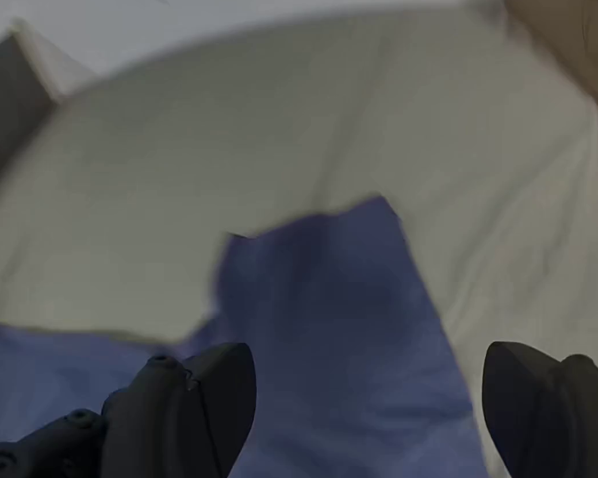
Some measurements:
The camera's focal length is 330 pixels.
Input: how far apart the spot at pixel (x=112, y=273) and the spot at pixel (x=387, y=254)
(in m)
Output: 0.296 meters
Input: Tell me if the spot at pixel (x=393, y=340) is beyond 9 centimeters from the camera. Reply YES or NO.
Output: YES
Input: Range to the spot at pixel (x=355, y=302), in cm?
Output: 24.2 centimeters
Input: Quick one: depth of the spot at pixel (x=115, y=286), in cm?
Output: 32.4 centimeters
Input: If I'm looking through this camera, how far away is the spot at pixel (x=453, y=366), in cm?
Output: 19.5 centimeters
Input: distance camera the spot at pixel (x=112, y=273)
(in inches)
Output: 13.3 inches
